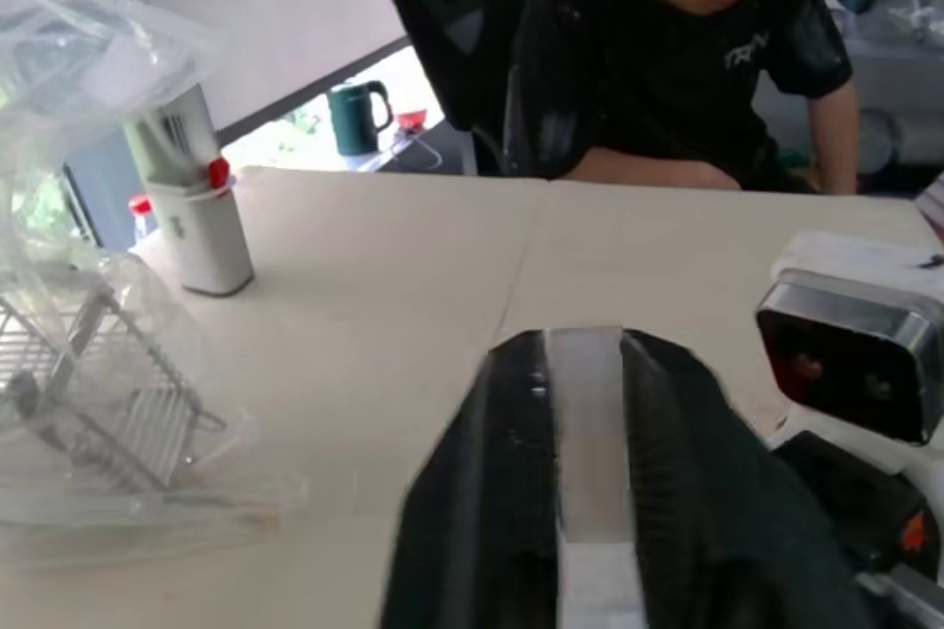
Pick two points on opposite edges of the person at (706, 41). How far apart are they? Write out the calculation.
Real span ≈ 48.0 cm
Edges: (517, 33), (843, 47)
Apparent span = √((843 − 517)² + (47 − 33)²) = 326 px
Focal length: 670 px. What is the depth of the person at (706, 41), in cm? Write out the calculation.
Depth = focal length × real span / apparent span = 670 × 48.0 / 326 = 98.7 cm
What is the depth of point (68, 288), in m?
0.29
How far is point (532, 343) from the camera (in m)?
0.10
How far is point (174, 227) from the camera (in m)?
0.52
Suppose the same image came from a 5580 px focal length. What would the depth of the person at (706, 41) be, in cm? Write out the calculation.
Depth = focal length × real span / apparent span = 5580 × 48.0 / 326 = 821.6 cm
